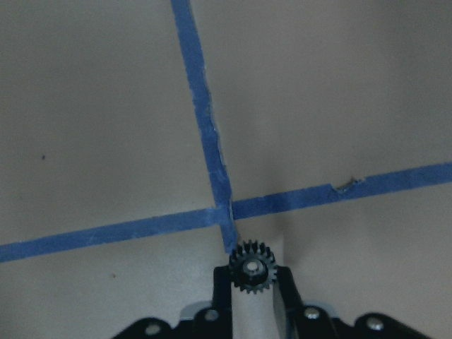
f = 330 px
Not the length, the width: how wide is the gear? (in mm) Answer in JSON.
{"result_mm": 21}
